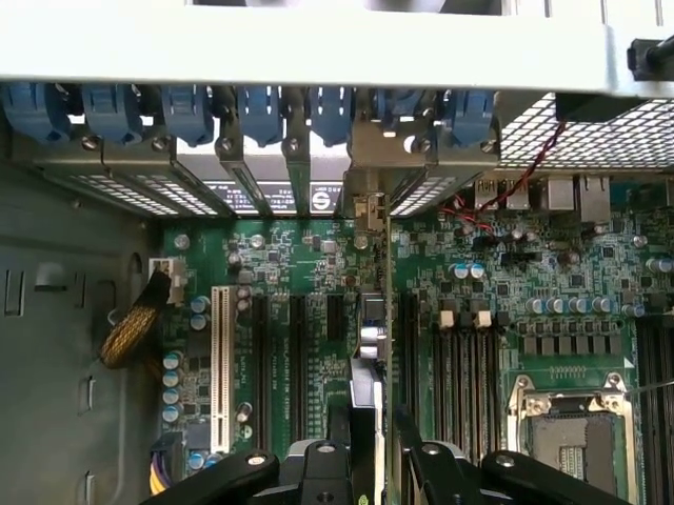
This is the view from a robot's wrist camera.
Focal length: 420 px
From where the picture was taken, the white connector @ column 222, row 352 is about 22 cm away.
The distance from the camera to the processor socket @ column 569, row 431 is 24 cm.
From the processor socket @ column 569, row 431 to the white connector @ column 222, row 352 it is 20 cm.
